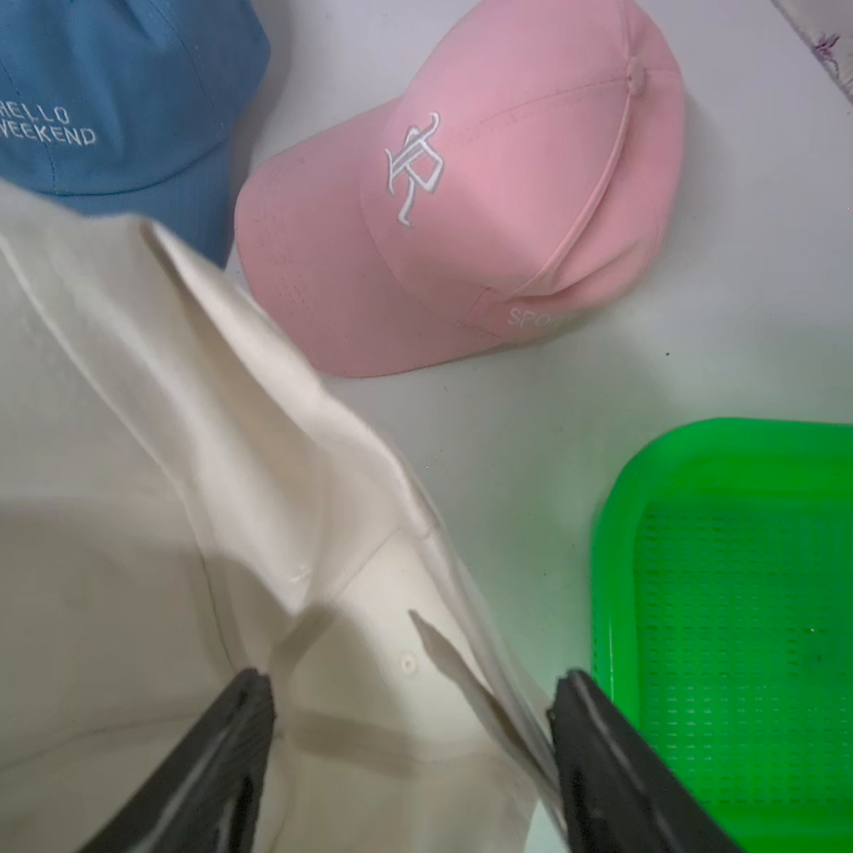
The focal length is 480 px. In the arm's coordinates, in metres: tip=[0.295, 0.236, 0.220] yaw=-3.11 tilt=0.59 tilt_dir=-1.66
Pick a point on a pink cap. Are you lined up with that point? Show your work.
Pink cap: at (463, 217)
Where the gripper would land: (380, 552)
Error right in the image ≈ 0.038 m
Error up in the image ≈ 0.166 m
Image right, in the arm's axes = (cos(yaw), sin(yaw)) = (cos(-3.11), sin(-3.11)) = (-1.000, -0.032)
Image up, in the arm's axes = (-sin(yaw), cos(yaw)) = (0.032, -1.000)
Move = error right × image right + error up × image up = 0.038 × (-1.000, -0.032) + 0.166 × (0.032, -1.000) = (-0.033, -0.167) m
Target = tip + move = (0.295, 0.236) + (-0.033, -0.167) = (0.262, 0.069) m
Length of the move = √((-0.033)² + (-0.167)²) = 0.170 m
Lined up (within 0.02 m)? 0.170 ≥ 0.02, so no
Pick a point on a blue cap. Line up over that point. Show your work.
Blue cap: at (103, 93)
Where the gripper would land: (380, 552)
Error right in the image ≈ -0.143 m
Error up in the image ≈ 0.219 m
Image right, in the arm's axes = (cos(yaw), sin(yaw)) = (cos(-3.11), sin(-3.11)) = (-1.000, -0.032)
Image up, in the arm's axes = (-sin(yaw), cos(yaw)) = (0.032, -1.000)
Move = error right × image right + error up × image up = -0.143 × (-1.000, -0.032) + 0.219 × (0.032, -1.000) = (0.150, -0.214) m
Target = tip + move = (0.295, 0.236) + (0.150, -0.214) = (0.445, 0.022) m
Length of the move = √(0.150² + (-0.214)²) = 0.261 m
Lined up to begin with (within 0.02 m)? 0.261 ≥ 0.02, so no
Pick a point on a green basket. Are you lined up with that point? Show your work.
Green basket: at (837, 578)
Where the gripper would land: (380, 552)
Error right in the image ≈ 0.307 m
Error up in the image ≈ -0.018 m
Image right, in the arm's axes = (cos(yaw), sin(yaw)) = (cos(-3.11), sin(-3.11)) = (-1.000, -0.032)
Image up, in the arm's axes = (-sin(yaw), cos(yaw)) = (0.032, -1.000)
Move = error right × image right + error up × image up = 0.307 × (-1.000, -0.032) + (-0.018) × (0.032, -1.000) = (-0.308, 0.008) m
Target = tip + move = (0.295, 0.236) + (-0.308, 0.008) = (-0.013, 0.244) m
Length of the move = √((-0.308)² + 0.008²) = 0.308 m
Lined up (within 0.02 m)? 0.308 ≥ 0.02, so no
